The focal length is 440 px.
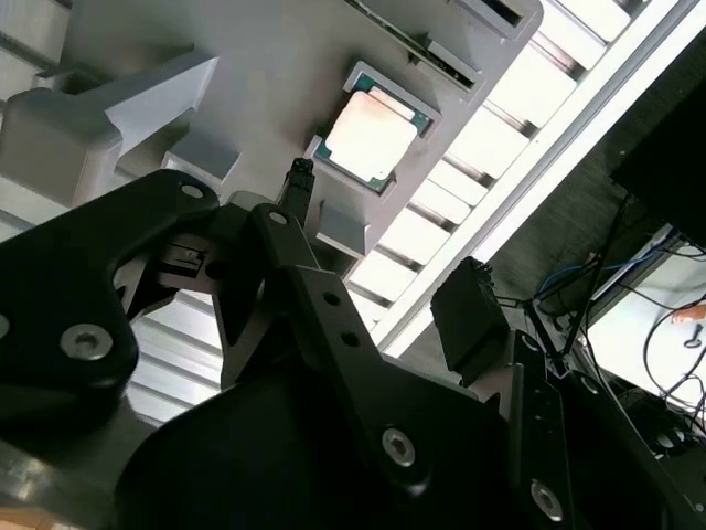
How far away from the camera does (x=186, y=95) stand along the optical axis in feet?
0.760

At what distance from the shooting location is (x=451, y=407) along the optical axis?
0.083 meters

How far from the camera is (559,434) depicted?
0.083m

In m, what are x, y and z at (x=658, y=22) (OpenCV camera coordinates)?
(0.168, -0.132, 0.237)

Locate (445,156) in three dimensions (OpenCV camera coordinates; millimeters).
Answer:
(60, -68, 280)

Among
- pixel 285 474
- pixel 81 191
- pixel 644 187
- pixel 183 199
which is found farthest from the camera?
pixel 644 187

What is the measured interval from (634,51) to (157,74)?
255 mm

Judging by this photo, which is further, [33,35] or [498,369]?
[33,35]

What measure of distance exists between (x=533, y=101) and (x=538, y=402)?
224 mm

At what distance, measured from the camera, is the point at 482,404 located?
3.48 inches

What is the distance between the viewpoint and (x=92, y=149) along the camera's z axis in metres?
0.131

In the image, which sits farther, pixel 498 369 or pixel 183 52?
pixel 183 52

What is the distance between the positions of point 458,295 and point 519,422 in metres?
0.067

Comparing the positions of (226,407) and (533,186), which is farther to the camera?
(533,186)

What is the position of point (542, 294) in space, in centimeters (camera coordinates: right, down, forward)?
(55.9, 9.1, 127.6)

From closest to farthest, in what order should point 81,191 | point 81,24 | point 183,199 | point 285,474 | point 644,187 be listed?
point 285,474 < point 183,199 < point 81,191 < point 81,24 < point 644,187

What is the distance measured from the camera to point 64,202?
13.9 cm

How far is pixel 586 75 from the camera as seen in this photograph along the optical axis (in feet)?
0.828

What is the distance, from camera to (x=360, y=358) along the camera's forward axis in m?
0.076

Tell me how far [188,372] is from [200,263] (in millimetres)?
324

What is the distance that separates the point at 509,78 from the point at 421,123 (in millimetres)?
58

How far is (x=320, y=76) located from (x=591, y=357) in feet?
3.455

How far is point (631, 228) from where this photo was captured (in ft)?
4.032
